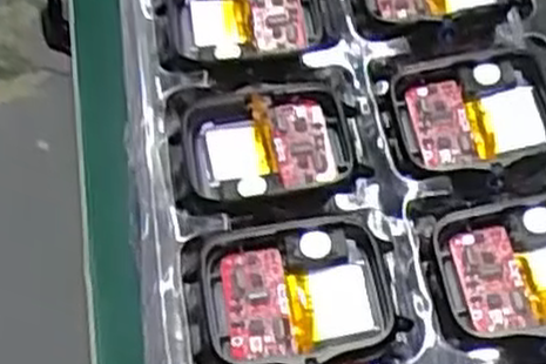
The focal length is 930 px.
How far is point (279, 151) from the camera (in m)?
0.237
